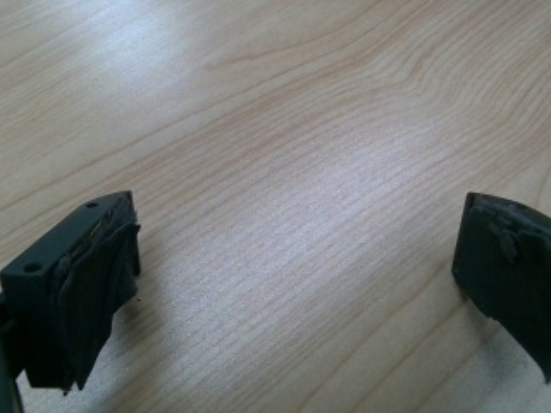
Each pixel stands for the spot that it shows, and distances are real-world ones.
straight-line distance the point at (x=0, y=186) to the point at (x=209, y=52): 8.1 centimeters
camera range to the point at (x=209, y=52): 13.4 centimeters
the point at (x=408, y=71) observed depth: 13.2 centimeters
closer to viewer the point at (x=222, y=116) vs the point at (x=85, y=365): The point at (x=85, y=365)
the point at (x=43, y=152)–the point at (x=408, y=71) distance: 12.4 centimeters
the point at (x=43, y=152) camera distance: 11.3 centimeters
